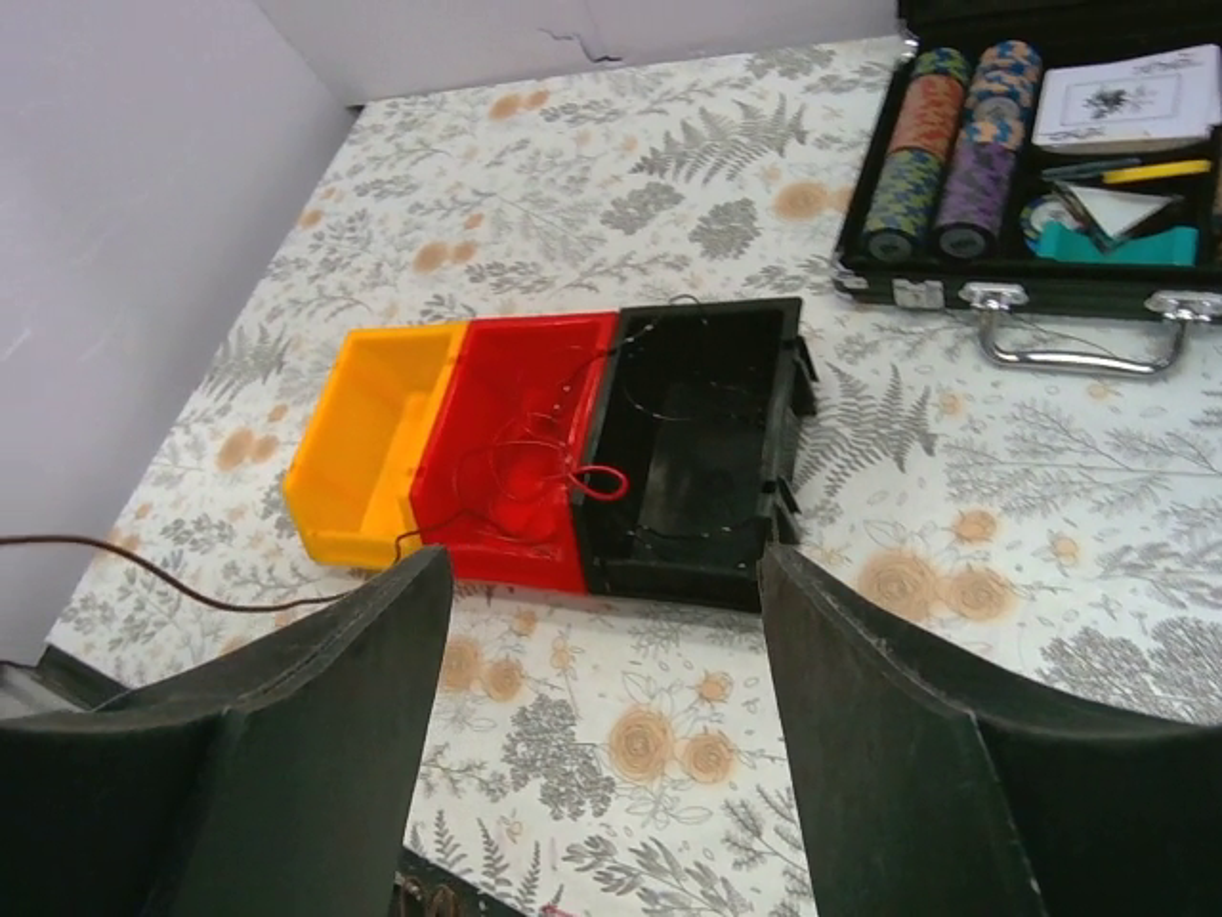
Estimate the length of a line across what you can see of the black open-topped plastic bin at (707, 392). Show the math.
Actual size ≈ 17.9 cm
Opposite edges: (674, 601), (711, 305)
Size in the image = sqrt((711 - 674)^2 + (601 - 305)^2) = 298 px
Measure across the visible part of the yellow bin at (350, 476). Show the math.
Actual size ≈ 18.3 cm
Opposite edges: (334, 564), (395, 329)
Size in the image = sqrt((395 - 334)^2 + (564 - 329)^2) = 243 px
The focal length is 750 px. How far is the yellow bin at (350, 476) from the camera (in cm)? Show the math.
Distance = focal length * actual size / size in the image = 750 * 18.3 / 243 = 56.5 cm
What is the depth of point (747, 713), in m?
0.42
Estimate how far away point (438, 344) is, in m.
0.56
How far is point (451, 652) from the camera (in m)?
0.52
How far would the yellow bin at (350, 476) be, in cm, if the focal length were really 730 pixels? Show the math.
Distance = focal length * actual size / size in the image = 730 * 18.3 / 243 = 55.0 cm
